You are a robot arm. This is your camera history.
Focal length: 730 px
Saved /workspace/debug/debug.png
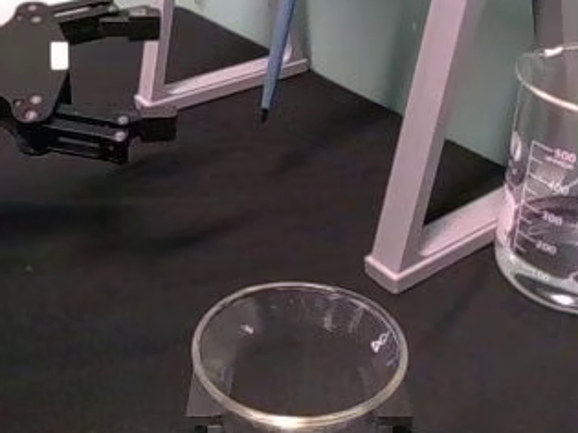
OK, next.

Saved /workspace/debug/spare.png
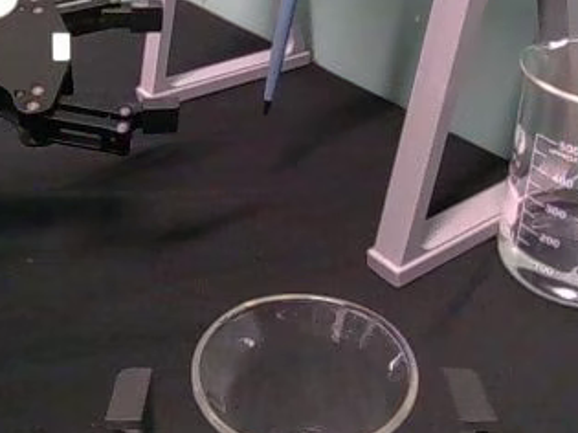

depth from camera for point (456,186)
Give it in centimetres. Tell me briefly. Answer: Its depth is about 48.1 centimetres.
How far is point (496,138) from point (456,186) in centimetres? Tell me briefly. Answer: My estimate is 6.3 centimetres.
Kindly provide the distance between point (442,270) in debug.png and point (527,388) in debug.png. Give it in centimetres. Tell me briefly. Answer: About 9.0 centimetres, straight-line.
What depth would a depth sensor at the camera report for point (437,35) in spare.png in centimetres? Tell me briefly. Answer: Looks like 34.5 centimetres.
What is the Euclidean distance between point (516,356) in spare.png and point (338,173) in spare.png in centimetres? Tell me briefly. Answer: ~18.7 centimetres
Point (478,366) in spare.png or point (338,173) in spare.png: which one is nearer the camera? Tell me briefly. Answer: Should be point (478,366) in spare.png.
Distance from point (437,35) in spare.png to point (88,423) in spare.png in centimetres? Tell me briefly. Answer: They're about 23.9 centimetres apart.
